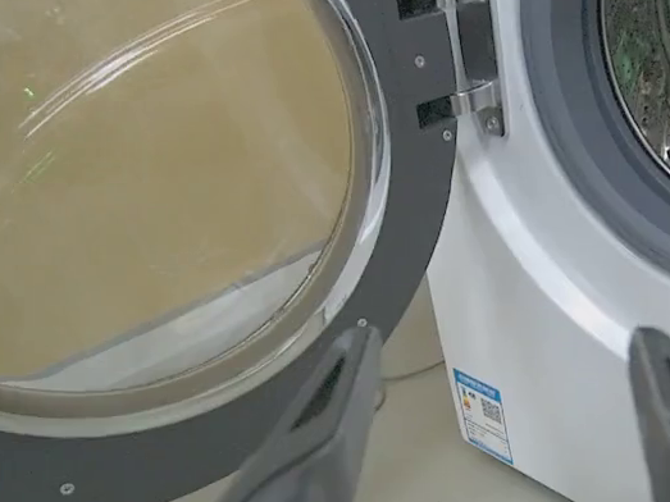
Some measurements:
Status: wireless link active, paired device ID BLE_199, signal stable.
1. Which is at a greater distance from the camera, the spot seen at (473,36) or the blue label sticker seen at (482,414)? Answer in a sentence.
Comparing how far the spot seen at (473,36) and the blue label sticker seen at (482,414) are from the camera, the farther is the blue label sticker.
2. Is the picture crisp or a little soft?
A little soft
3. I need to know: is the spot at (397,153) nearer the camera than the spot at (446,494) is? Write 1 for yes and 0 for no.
1
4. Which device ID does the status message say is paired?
BLE_199
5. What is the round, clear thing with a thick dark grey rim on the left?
An open washing machine door
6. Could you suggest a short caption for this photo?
Gripper beside an open front-loading washer
